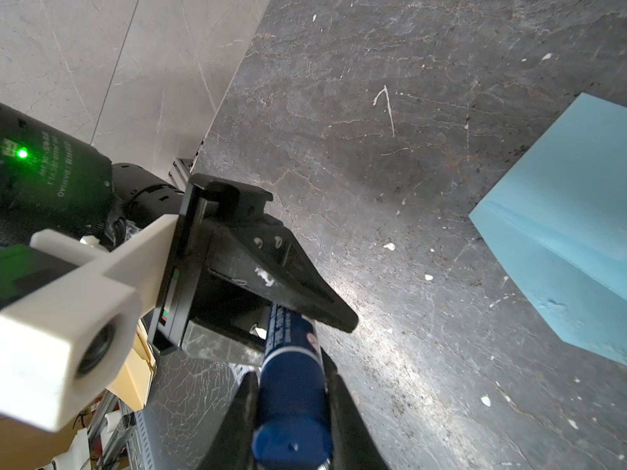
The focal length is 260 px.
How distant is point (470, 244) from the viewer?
0.27 meters

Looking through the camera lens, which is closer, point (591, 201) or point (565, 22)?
point (591, 201)

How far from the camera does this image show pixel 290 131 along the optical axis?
43.7 centimetres

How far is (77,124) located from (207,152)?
0.25m

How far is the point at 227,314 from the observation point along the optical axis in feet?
0.50

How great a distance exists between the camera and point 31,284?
6.6cm

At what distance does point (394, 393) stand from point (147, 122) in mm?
682

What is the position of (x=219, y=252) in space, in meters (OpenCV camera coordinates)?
(-0.049, 0.008, 0.132)

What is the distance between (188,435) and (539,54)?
726mm

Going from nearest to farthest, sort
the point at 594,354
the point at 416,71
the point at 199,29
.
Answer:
the point at 594,354
the point at 416,71
the point at 199,29

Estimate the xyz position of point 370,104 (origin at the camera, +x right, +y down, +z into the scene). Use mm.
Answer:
(75, -163, 357)

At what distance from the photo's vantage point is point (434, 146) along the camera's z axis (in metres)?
0.30

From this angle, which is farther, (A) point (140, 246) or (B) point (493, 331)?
(B) point (493, 331)

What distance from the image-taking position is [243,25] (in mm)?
585

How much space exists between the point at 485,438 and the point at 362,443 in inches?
10.46

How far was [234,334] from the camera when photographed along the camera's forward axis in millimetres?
139

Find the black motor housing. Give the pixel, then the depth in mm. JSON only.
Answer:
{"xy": [46, 174], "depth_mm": 123}

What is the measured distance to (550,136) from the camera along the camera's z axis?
0.816 ft
